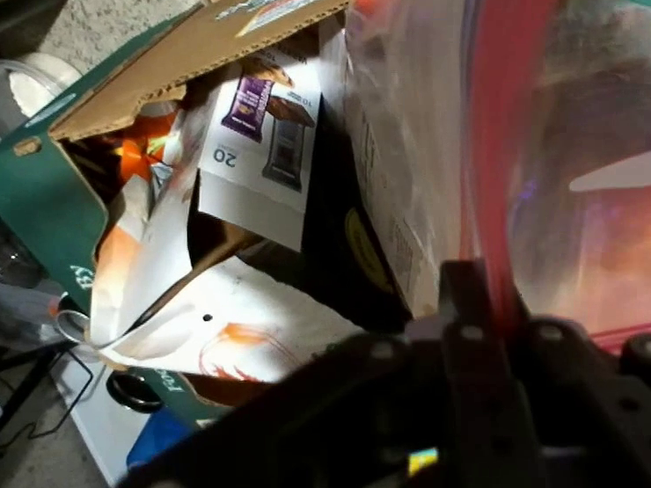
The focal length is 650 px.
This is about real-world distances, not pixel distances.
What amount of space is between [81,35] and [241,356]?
1.495 feet

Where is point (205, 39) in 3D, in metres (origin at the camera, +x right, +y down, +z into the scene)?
(-0.093, -0.160, 0.506)

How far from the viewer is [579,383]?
0.102 metres

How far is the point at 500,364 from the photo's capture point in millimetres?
110

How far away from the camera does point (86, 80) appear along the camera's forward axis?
0.626 m

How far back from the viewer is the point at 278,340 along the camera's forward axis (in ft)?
1.696

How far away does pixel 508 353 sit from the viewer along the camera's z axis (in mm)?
130

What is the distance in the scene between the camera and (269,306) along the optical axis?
0.483 meters

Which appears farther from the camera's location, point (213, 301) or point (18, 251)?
point (18, 251)

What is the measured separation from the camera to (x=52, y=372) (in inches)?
39.10

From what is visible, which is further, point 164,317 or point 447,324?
point 164,317

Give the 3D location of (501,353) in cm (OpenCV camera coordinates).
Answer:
(3.2, 2.0, 11.6)

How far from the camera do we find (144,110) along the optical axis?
2.106ft

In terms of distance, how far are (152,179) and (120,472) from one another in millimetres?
670

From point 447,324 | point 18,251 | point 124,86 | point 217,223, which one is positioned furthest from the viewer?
point 18,251

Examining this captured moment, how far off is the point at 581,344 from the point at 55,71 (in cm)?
78.0

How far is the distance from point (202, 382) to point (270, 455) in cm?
54.9
